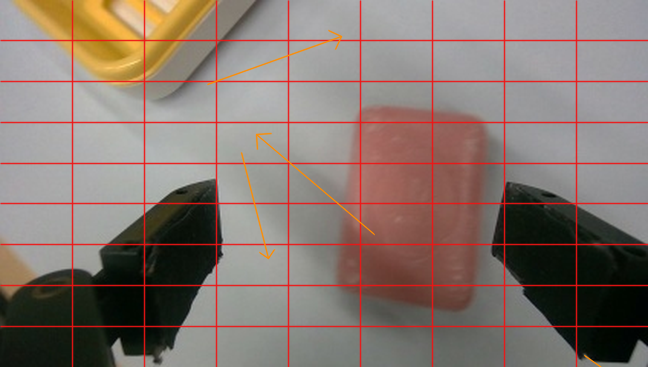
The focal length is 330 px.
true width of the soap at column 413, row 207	5.1 cm
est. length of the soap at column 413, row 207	7.5 cm
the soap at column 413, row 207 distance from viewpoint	12.6 cm
